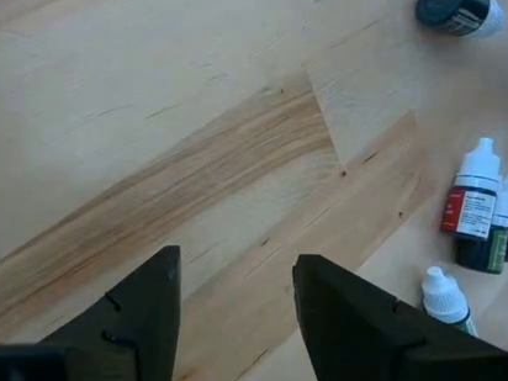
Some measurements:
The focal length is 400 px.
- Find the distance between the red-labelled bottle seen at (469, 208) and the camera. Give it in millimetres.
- About 180 millimetres.
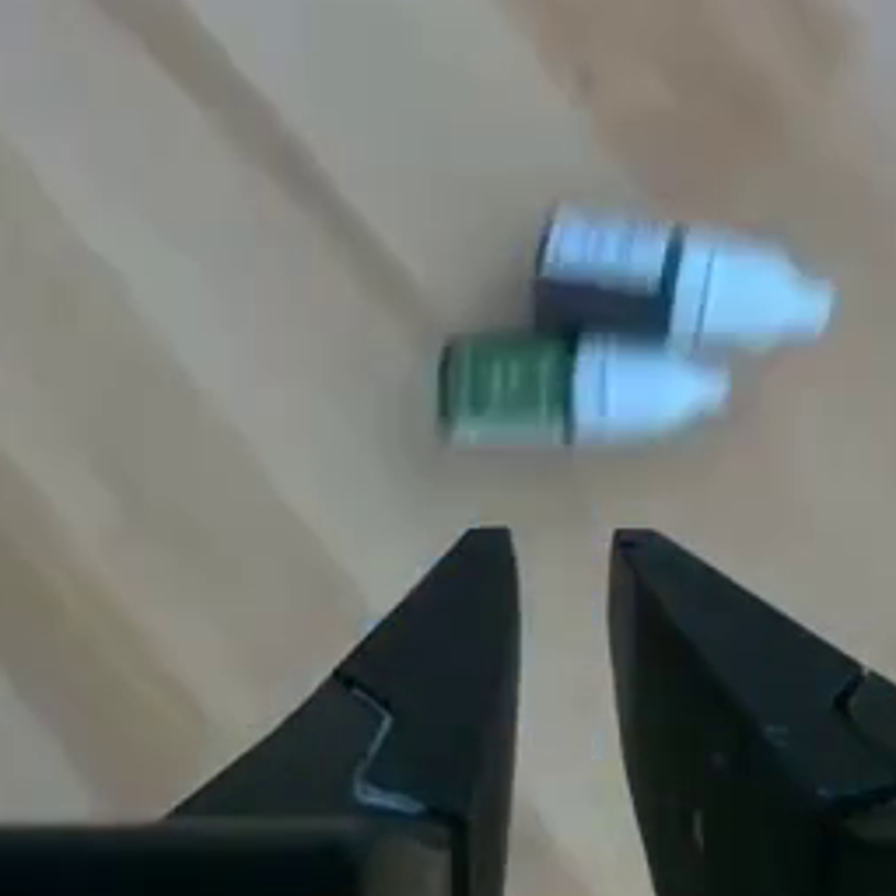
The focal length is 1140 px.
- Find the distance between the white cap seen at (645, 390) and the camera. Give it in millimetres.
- About 189 millimetres.
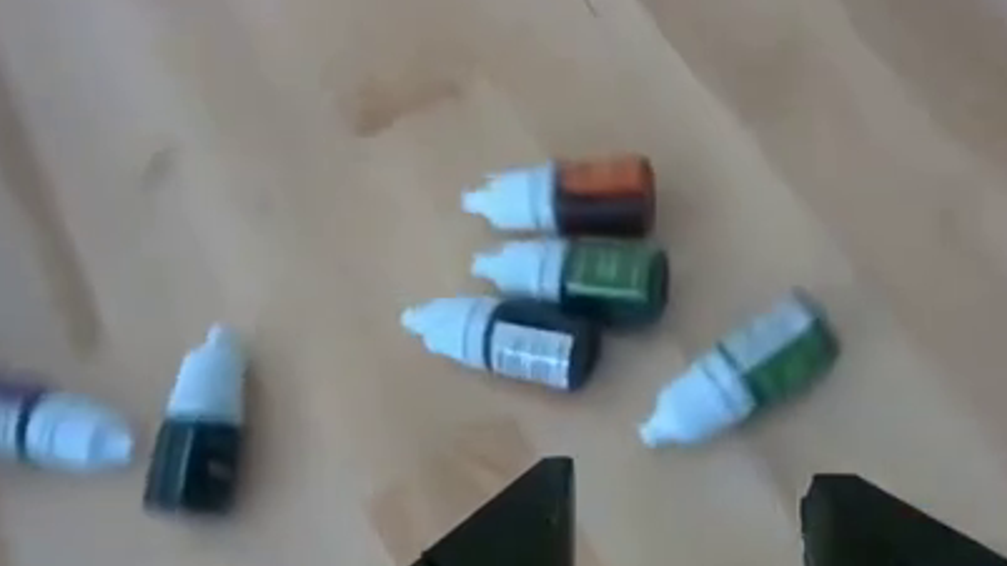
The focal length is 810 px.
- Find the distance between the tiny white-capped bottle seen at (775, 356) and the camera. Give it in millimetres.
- About 179 millimetres.
